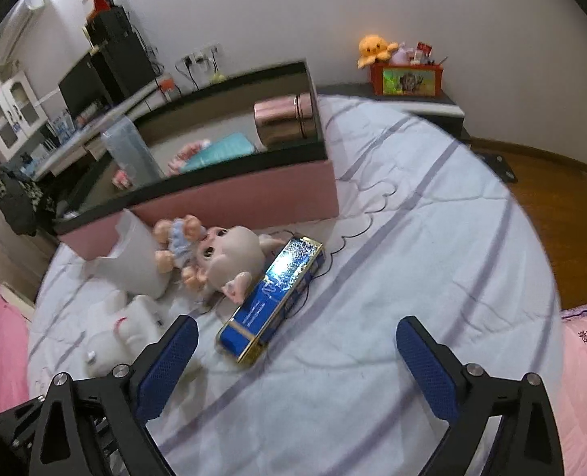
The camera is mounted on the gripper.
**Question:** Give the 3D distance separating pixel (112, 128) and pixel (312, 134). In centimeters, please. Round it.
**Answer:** 19 centimeters

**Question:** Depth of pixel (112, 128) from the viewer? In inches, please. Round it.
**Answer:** 7 inches

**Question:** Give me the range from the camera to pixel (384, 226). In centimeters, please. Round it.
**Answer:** 15 centimeters

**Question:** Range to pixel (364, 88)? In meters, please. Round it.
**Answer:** 1.04 meters

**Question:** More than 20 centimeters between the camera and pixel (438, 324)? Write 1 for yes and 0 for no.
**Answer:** 0

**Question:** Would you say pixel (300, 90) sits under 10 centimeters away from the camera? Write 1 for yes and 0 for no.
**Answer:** 0

